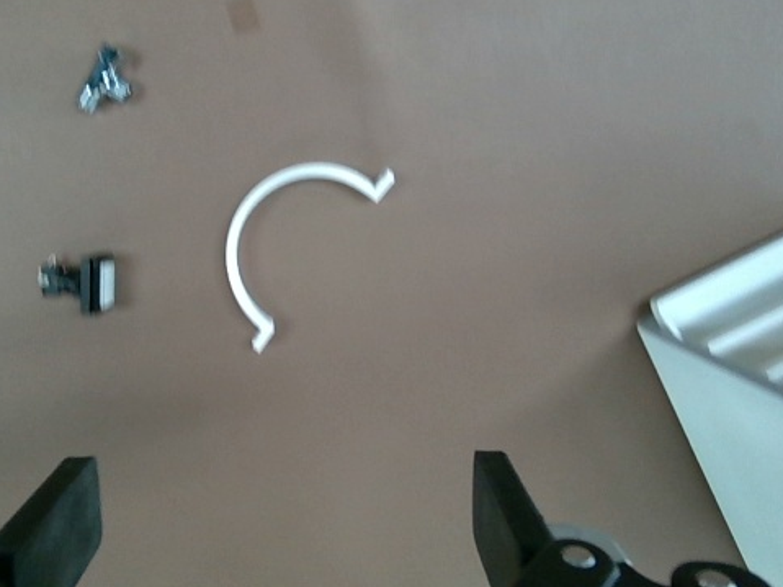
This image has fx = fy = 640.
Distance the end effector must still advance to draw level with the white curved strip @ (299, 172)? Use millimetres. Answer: 412 millimetres
